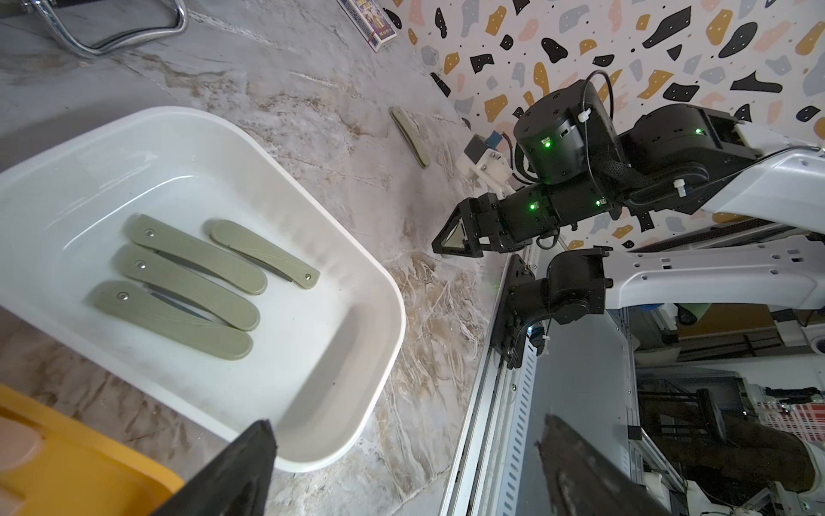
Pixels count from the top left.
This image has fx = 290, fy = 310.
Q1. Would tapping the briefcase handle from the left move it closer to the middle of the image?
A1. yes

Q2. To get the briefcase handle more centred, should the arm rotate the camera a bit right?
A2. no

